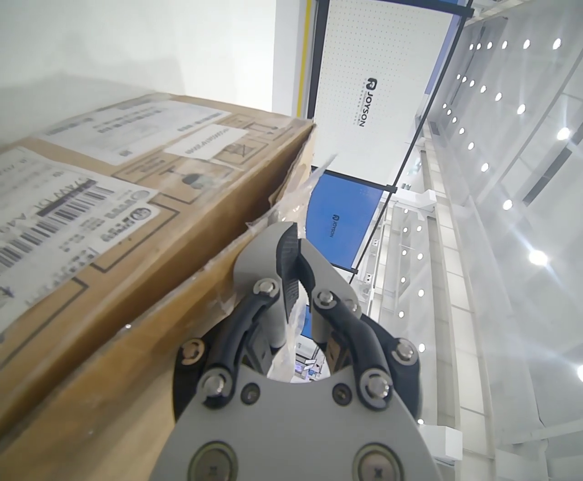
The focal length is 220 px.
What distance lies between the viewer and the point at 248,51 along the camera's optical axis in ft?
0.99

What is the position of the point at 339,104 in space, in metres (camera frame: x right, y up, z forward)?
(0.387, 1.283, 2.025)

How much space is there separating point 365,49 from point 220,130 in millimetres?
2221

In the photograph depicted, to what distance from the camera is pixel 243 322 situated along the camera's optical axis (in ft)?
0.26

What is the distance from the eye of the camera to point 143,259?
0.07 meters

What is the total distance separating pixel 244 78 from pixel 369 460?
0.41 m

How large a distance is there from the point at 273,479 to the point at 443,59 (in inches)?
93.97

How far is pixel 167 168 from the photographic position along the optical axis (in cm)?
10.8

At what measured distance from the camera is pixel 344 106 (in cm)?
201.6

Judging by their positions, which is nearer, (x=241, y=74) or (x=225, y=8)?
(x=225, y=8)

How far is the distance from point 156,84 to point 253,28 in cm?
18.8

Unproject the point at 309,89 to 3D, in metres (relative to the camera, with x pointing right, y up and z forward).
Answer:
(0.111, 1.482, 2.097)

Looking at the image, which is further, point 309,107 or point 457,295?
point 457,295

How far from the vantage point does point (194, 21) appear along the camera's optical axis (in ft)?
0.69

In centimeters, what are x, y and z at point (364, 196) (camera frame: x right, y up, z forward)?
(75.9, 50.3, 247.6)

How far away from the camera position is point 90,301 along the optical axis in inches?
2.27

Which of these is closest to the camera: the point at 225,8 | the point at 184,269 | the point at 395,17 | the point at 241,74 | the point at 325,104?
the point at 184,269

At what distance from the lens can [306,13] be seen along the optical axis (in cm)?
159.4

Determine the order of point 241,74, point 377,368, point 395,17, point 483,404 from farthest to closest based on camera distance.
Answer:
1. point 483,404
2. point 395,17
3. point 241,74
4. point 377,368

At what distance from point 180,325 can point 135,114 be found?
0.17 m

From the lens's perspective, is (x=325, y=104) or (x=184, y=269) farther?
(x=325, y=104)

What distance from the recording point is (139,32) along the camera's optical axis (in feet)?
0.55

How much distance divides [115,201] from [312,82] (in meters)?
2.41
